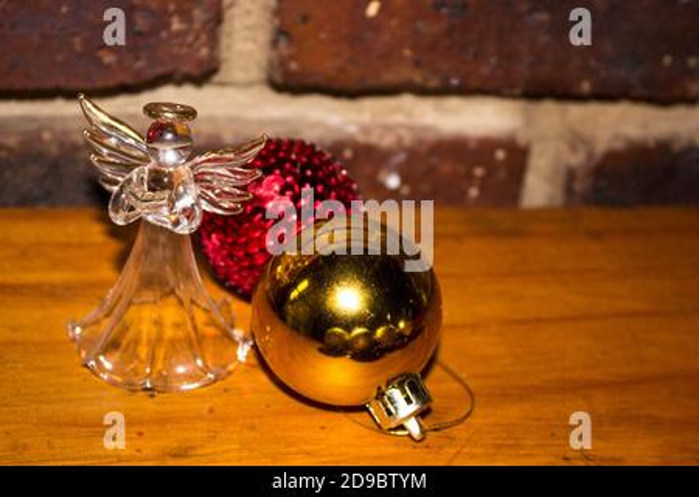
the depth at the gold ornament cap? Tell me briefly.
Roughly 42.8 centimetres from the viewpoint.

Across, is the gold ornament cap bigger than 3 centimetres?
No.

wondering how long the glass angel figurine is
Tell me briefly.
My estimate is 9.1 centimetres.

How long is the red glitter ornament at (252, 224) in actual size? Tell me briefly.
It's 5.3 centimetres long.

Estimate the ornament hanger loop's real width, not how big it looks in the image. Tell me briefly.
2.1 centimetres wide.

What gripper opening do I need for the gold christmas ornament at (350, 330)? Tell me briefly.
6.1 centimetres, roughly.

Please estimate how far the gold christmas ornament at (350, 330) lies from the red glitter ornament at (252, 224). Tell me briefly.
Best guess: 6.0 centimetres.

